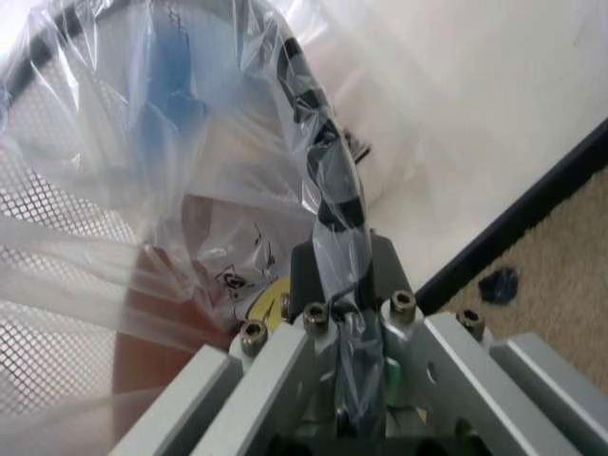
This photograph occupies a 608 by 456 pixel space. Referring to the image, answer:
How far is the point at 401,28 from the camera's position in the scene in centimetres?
34.1

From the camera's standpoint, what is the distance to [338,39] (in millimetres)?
335

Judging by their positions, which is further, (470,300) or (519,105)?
(470,300)

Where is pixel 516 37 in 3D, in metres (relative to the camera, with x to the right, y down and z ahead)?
(0.242, -0.162, 0.343)

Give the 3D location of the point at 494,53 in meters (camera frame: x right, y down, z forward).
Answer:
(0.222, -0.152, 0.351)

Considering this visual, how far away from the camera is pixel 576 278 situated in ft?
1.29

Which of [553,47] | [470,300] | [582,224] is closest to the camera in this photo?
[553,47]

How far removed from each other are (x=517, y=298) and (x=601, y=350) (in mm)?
100

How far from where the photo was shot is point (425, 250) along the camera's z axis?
1.581 feet

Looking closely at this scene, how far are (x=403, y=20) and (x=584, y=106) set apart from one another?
24.8 cm

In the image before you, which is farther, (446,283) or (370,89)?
(446,283)

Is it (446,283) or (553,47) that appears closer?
(553,47)

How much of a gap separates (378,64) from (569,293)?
33.1 centimetres

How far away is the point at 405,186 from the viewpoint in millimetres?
430

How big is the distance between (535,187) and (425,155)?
167 mm

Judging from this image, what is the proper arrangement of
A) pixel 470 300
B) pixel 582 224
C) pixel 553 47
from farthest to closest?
pixel 470 300, pixel 582 224, pixel 553 47

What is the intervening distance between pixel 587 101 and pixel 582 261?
151 mm

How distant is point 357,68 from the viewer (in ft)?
1.14

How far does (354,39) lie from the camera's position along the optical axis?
0.34 m

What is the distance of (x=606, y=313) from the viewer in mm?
358

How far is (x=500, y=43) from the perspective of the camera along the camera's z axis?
0.35m

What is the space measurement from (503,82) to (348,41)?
19.3 centimetres

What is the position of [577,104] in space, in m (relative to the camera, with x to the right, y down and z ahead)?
(0.340, -0.115, 0.376)
